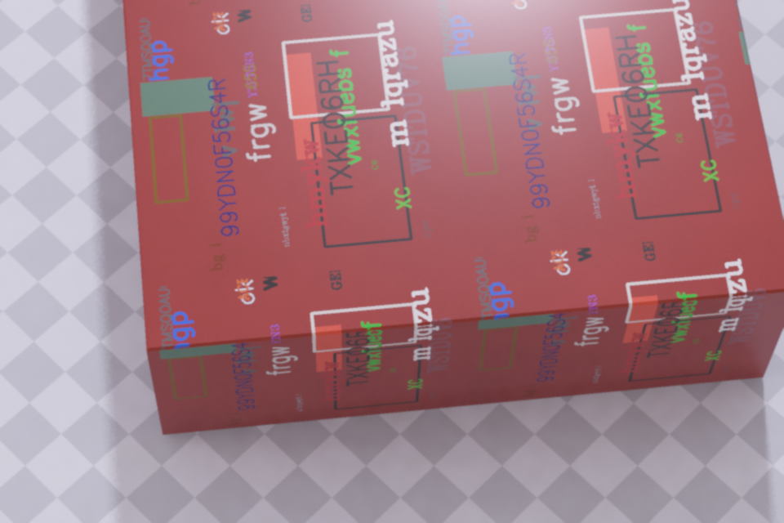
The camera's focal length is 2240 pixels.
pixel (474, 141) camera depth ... 70 cm
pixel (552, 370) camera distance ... 71 cm
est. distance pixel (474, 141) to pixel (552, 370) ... 8 cm
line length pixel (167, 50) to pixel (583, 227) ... 14 cm
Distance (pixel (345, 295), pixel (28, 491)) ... 13 cm
